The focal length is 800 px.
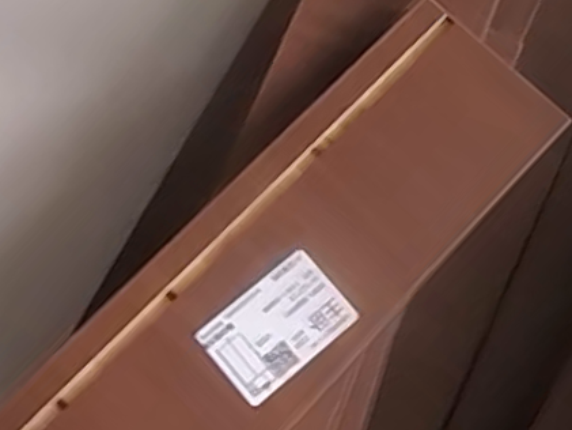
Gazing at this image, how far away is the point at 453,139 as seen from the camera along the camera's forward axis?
365mm

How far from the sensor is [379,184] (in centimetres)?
36.1

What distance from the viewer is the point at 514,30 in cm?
44.7

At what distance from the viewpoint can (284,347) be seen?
0.341 m

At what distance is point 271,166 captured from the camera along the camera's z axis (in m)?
0.367

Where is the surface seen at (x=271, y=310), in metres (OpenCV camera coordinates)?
(-0.006, 0.042, 0.345)

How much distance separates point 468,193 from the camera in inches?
14.03

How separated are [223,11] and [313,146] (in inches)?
6.45

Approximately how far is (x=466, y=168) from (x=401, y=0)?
9.7 centimetres

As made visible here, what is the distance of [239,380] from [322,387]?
1.41 inches

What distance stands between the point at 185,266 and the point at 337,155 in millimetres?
85

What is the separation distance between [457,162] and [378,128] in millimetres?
40

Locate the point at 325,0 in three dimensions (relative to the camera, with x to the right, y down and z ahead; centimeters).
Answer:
(2.0, -10.8, 40.3)

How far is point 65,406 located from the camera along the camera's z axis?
0.337 m

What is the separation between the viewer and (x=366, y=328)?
0.345 meters

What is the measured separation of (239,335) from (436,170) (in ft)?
0.379

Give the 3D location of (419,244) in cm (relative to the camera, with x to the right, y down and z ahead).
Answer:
(5.9, 1.3, 35.1)

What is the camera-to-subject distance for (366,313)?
346 millimetres
